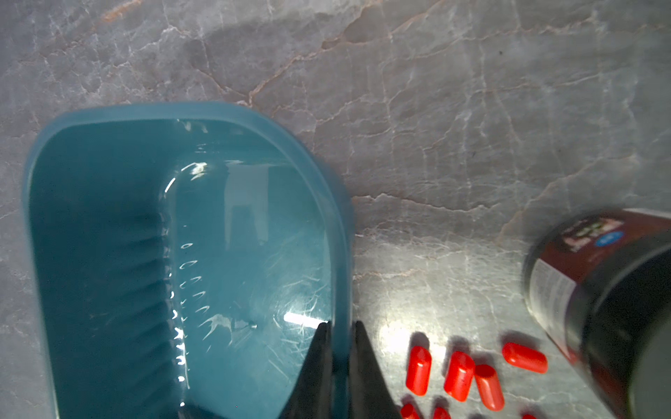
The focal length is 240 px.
If I drew a straight line from the small black canister at (598, 291) to pixel (87, 326), how long would it be? Round it. -> Somewhere around 9 in.
If I drew a straight line from pixel (85, 384) to pixel (65, 156), how long would it be? Round it. -> Somewhere around 5 in.
If I drew a straight line from pixel (611, 241) to pixel (461, 369), how long would it be? Round it. -> Somewhere around 3 in.
